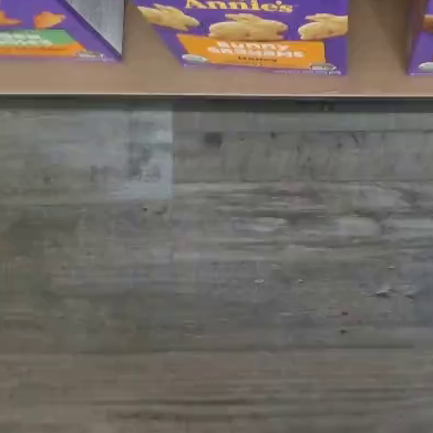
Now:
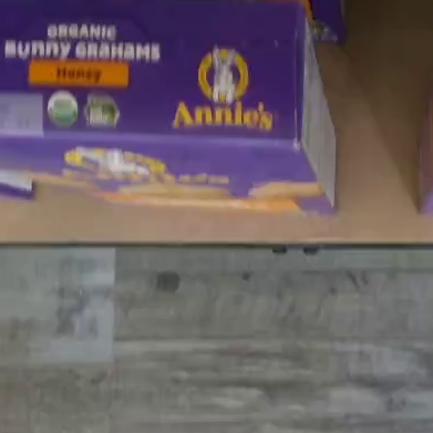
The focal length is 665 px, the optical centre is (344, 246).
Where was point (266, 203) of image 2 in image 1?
[304, 47]
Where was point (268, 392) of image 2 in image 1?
[291, 221]
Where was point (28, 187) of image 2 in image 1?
[119, 50]
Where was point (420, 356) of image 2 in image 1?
[404, 193]
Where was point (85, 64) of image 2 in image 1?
out of view
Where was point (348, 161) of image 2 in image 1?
[355, 35]
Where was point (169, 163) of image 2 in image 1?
out of view
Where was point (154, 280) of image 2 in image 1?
[203, 139]
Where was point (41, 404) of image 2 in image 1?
[117, 231]
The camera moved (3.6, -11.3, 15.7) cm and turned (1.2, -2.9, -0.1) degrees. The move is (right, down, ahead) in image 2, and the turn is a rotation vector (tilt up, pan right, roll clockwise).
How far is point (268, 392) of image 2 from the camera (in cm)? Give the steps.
Same point in image 1: (291, 221)
Lens distortion: small
Without the rotation = (291, 221) rotated by (-1.2, 2.9, 0.1) degrees = (325, 235)
Parallax in y = 235 - 392 = -157 px
Pixels from centre = 235 - 246 = -11 px
Depth = (focal length · move down - pixels from centre · move ahead) / parallax = (665 · (-11.3) - (-11) · 15.7) / (-157) = (-7514.5 - (-172.7)) / (-157) = -7341.8 / (-157) = 46.8 cm
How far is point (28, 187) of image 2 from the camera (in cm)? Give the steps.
Same point in image 1: (119, 50)
Lens distortion: small
Without the rotation = (119, 50) rotated by (-1.2, 2.9, 0.1) degrees = (157, 68)
Parallax in x = 157 - 28 = 129 px
Pixels from centre = 157 - 344 = -187 px
Depth = (focal length · move right - pixels from centre · move ahead) / parallax = (665 · 3.6 - (-187) · 15.7) / 129 = (2394 - (-2935.9)) / 129 = 5329.9 / 129 = 41.3 cm
